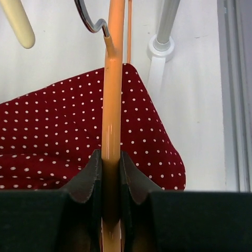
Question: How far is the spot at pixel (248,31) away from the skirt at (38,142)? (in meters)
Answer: 0.54

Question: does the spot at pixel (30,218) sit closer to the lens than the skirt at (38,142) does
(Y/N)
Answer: Y

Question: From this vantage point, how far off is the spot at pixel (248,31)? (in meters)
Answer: 0.51

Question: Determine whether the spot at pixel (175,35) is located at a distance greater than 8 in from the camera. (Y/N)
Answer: Y

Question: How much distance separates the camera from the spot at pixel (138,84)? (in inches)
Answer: 10

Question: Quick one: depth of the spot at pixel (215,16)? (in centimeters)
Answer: 49

